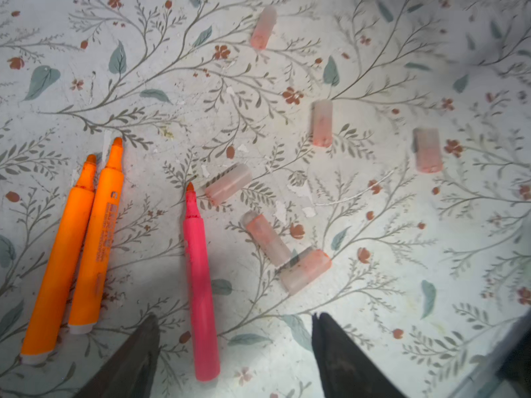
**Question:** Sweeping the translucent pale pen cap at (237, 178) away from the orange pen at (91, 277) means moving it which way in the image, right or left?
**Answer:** Right

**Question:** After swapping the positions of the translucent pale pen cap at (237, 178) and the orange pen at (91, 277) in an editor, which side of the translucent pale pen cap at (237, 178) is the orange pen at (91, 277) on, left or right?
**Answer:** Right

